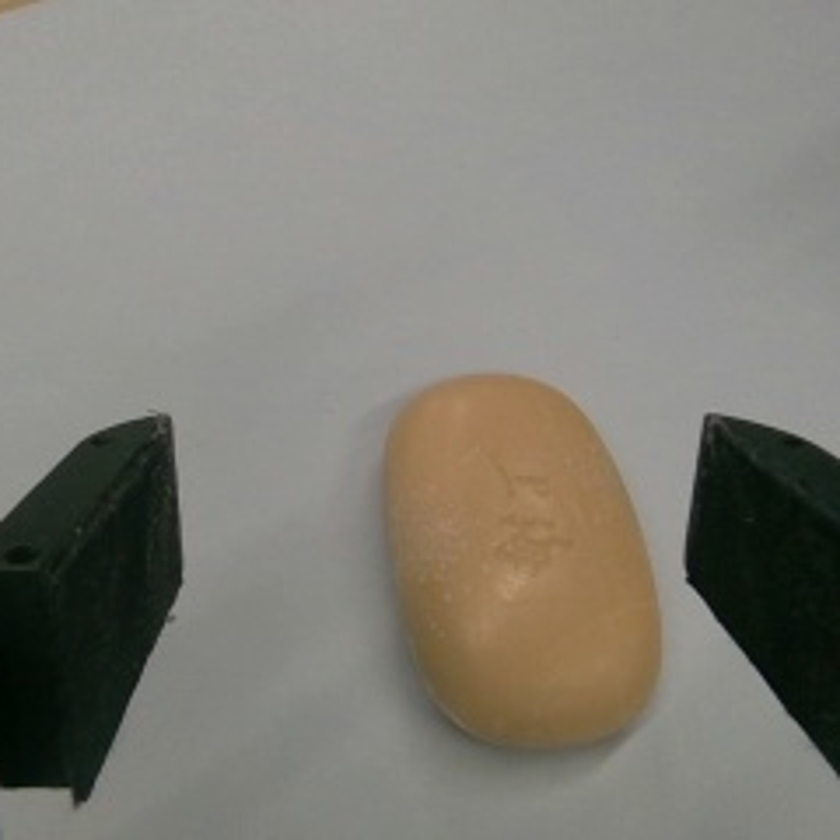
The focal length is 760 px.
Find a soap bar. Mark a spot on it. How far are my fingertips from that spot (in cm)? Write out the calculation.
Where the fingertips would meet: at (418, 470), depth ≈ 11.4 cm
Soap bar: at (523, 558), depth ≈ 15.9 cm
Ahead = object depth - fingertip depth = 15.9 - 11.4 = 4.5 cm
Right of the fingertips ≈ 2.6 cm
Down from the fingertips ≈ 2.1 cm
Distance = √(ahead² + right² + down²) = √(4.5² + 2.6² + 2.1²) = 5.6 cm
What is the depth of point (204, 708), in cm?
16.5
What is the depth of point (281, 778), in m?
0.16
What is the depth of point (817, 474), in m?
0.08
